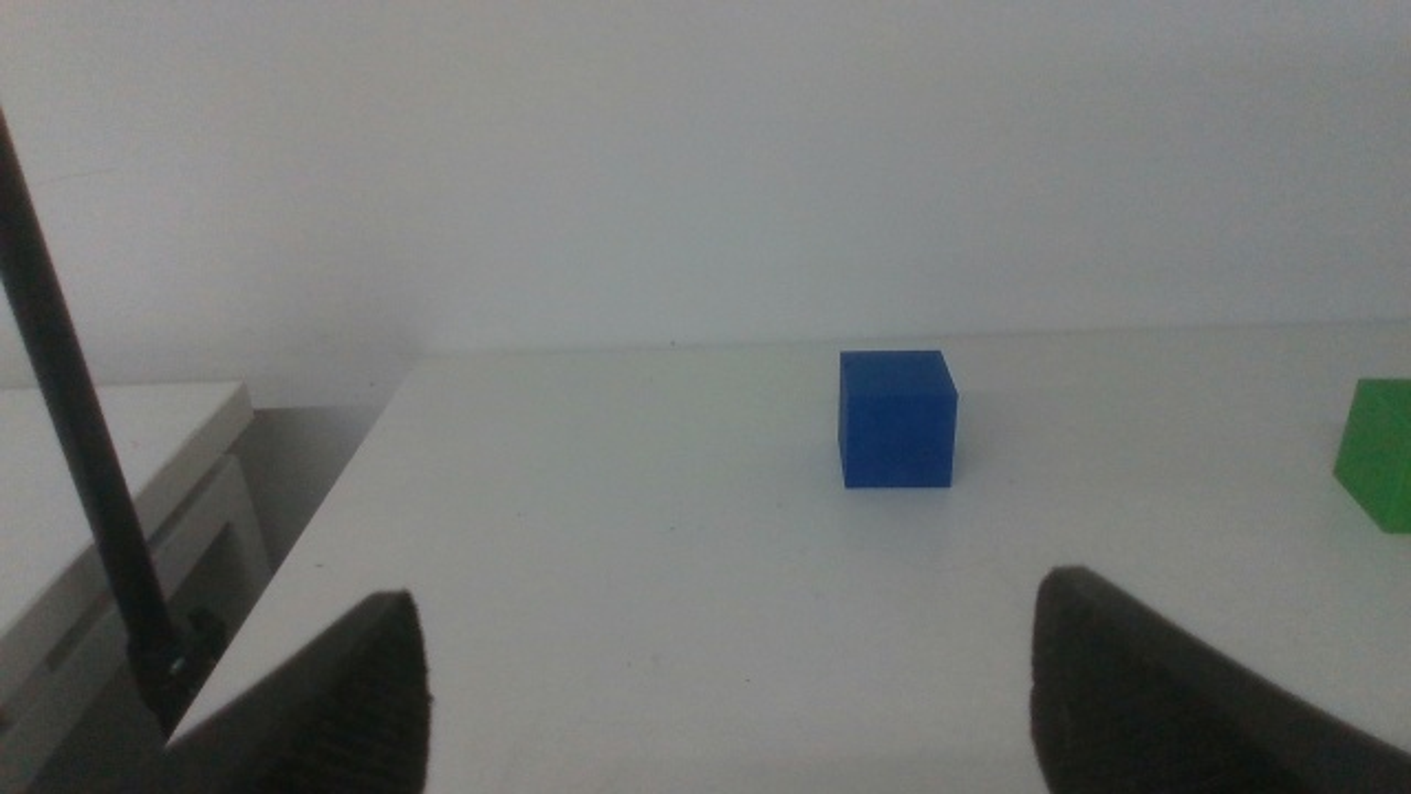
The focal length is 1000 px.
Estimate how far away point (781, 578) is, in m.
0.43
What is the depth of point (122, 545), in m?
0.47
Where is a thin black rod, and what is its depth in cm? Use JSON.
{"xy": [82, 420], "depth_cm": 43.9}
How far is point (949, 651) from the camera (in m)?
0.38
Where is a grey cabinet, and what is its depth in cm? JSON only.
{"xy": [186, 545], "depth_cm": 58.1}
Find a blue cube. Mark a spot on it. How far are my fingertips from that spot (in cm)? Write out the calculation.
Where the fingertips would meet: pixel (747, 641), depth ≈ 11.9 cm
Blue cube: pixel (898, 415), depth ≈ 46.4 cm
Forward = object depth - fingertip depth = 46.4 - 11.9 = 34.5 cm
Right of the fingertips ≈ 8.1 cm
Down from the fingertips ≈ -2.2 cm
Total distance = √(forward² + right² + down²) = √(34.5² + 8.1² + (-2.2)²) = 35.5 cm
